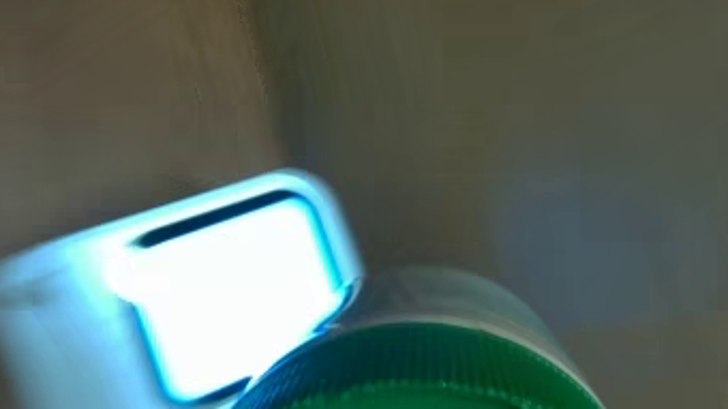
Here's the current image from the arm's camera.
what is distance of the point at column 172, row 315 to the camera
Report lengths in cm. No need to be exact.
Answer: Approximately 27 centimetres.
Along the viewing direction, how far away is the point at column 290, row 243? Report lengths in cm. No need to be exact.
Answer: Roughly 30 centimetres.
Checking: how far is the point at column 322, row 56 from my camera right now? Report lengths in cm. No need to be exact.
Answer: The point at column 322, row 56 sits about 41 centimetres away.
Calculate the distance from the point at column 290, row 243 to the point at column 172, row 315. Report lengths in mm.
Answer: I get 55 millimetres.
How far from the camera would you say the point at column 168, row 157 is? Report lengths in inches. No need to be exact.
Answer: The camera is 14 inches from the point at column 168, row 157.
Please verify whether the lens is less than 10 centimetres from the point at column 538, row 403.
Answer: yep
